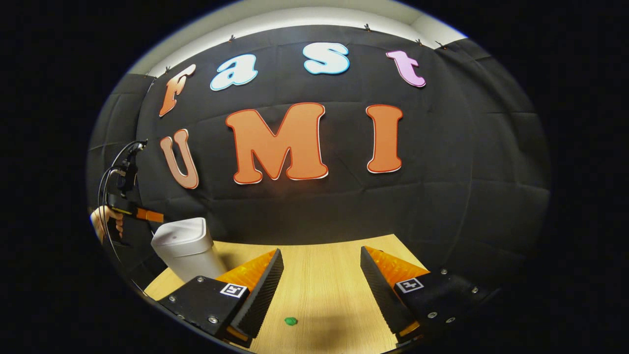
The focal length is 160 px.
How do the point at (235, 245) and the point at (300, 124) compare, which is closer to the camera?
the point at (300, 124)

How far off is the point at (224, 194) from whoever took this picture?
~59.8 cm

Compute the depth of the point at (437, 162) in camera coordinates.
~58.2 cm

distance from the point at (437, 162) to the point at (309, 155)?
~60.0 cm

